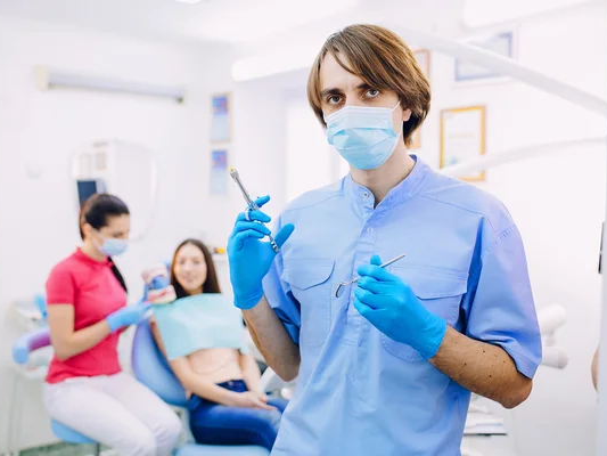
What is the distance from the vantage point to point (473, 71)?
2.51m

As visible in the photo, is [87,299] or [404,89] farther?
[87,299]

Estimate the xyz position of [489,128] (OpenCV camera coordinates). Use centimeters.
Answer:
(78, -42, 247)

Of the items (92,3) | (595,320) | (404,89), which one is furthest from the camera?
(92,3)

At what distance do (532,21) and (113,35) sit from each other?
2436 mm

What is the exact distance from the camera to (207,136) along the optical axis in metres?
4.00

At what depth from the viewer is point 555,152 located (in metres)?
2.14

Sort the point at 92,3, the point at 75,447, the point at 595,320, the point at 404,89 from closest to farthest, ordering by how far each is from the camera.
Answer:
1. the point at 404,89
2. the point at 595,320
3. the point at 92,3
4. the point at 75,447

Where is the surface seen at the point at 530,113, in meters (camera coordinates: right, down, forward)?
(0.91, -0.46, 2.35)

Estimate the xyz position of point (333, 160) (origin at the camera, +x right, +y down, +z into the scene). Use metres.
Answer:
(0.18, -0.41, 3.60)

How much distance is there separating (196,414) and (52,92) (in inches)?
84.1

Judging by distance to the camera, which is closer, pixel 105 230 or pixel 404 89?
pixel 404 89

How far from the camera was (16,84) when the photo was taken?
3257 millimetres

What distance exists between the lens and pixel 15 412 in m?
3.30

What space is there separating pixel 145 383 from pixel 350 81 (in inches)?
66.7

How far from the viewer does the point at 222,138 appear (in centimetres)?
386

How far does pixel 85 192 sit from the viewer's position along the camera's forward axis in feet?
11.6

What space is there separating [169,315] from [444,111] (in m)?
1.47

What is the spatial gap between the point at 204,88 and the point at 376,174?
10.1 feet

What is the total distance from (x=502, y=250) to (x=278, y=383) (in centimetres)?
152

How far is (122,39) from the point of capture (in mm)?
3631

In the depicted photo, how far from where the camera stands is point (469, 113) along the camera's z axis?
2.52m

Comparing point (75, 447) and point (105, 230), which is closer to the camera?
point (105, 230)
